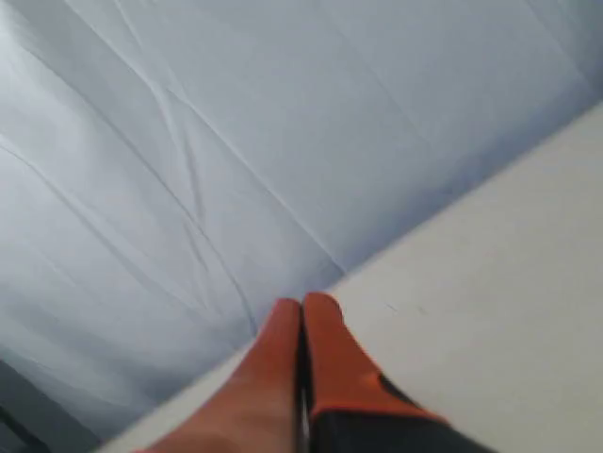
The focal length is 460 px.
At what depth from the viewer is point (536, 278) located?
1.529ft

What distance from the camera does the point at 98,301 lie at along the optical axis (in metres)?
0.93

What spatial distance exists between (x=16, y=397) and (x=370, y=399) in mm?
1258

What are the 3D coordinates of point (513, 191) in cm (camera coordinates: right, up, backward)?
(28.8, 2.2, -63.3)

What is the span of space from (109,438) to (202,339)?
1.265ft

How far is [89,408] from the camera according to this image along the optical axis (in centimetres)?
105.7

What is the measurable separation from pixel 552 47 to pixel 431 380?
1.666 feet

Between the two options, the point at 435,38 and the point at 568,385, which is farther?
the point at 435,38

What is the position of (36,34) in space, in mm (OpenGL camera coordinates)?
(-400, 262, -711)

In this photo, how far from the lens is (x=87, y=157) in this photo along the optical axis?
790 millimetres

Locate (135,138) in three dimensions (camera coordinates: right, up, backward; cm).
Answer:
(-27.2, 11.3, -76.8)

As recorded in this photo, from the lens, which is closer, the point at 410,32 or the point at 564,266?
the point at 564,266

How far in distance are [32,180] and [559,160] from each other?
83.3 centimetres

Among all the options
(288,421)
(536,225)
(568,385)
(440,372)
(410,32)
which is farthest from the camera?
(410,32)

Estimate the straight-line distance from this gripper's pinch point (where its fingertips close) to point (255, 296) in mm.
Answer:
778

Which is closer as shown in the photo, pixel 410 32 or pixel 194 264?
pixel 410 32

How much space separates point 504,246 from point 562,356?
0.19m

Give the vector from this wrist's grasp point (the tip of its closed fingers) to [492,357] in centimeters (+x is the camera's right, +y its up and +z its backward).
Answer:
(17.2, -10.2, -30.4)

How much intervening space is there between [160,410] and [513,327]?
2.274ft

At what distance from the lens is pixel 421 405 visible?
435mm

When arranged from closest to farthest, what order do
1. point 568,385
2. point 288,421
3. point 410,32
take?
1. point 288,421
2. point 568,385
3. point 410,32

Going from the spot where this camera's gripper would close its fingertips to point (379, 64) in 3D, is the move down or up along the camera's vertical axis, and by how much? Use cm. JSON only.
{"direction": "up", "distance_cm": 24.6}

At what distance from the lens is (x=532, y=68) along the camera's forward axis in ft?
2.23

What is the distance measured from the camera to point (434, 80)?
698 millimetres

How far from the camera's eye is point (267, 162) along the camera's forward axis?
770mm

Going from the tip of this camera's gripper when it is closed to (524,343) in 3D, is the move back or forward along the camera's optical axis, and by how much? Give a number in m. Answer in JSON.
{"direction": "forward", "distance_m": 0.293}

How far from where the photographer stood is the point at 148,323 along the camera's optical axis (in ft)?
3.07
